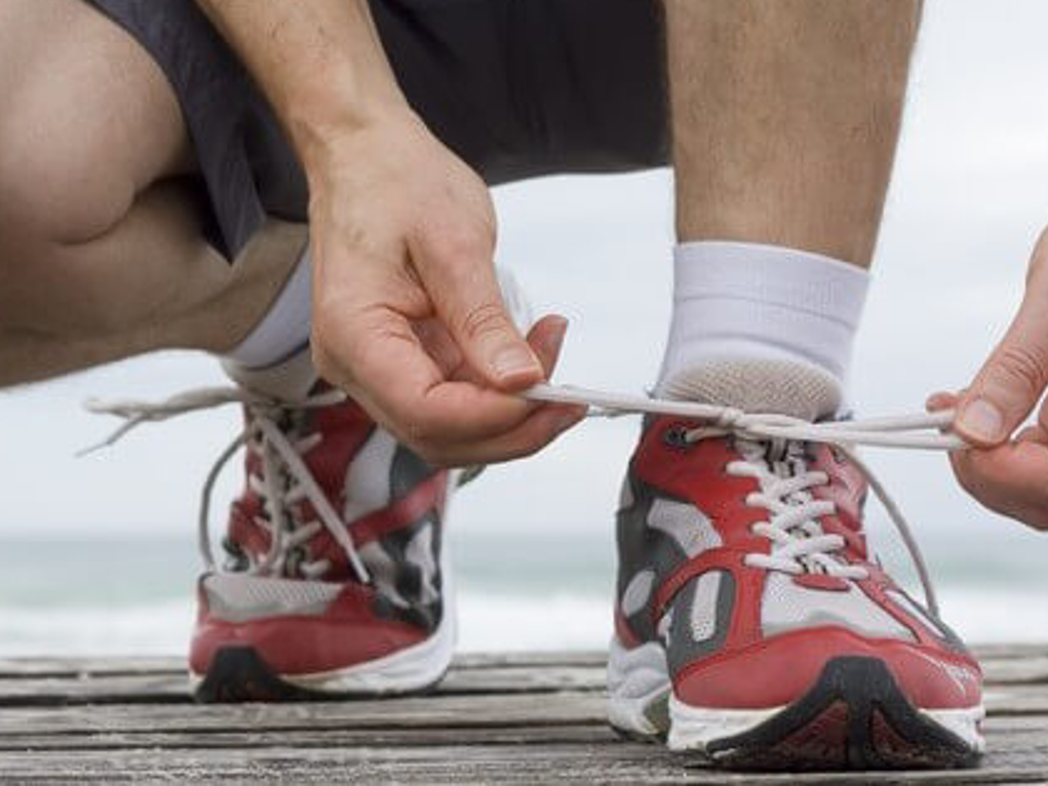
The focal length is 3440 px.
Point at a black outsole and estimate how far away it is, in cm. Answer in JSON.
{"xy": [847, 729], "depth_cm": 129.0}
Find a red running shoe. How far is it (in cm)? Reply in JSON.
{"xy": [772, 602], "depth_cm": 132.8}
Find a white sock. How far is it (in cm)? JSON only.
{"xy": [759, 315], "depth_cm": 137.2}
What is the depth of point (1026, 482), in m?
1.222
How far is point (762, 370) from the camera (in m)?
1.379
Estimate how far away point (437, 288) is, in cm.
127.8
